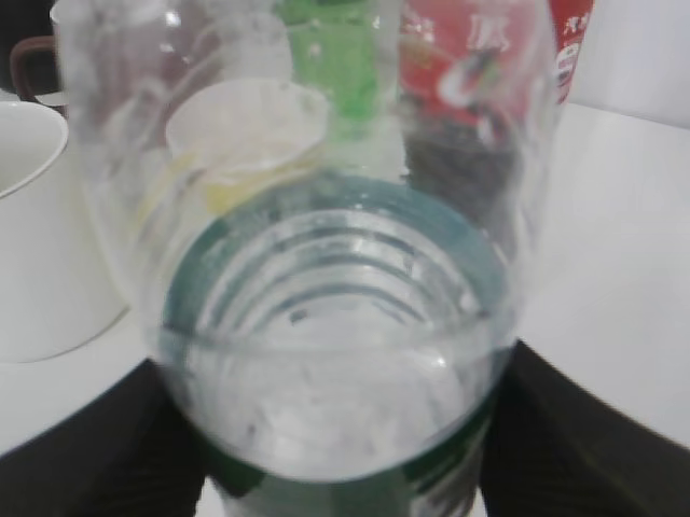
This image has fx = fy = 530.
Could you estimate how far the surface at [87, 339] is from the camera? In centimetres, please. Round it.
Somewhere near 26 cm.
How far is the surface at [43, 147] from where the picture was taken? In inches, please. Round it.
Maybe 10 in.
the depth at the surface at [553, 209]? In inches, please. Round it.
The surface at [553, 209] sits about 13 in away.
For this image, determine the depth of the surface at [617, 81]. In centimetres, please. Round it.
I'd estimate 39 cm.
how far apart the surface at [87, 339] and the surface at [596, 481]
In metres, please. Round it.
The distance is about 0.25 m.
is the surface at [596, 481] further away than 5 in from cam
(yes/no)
no
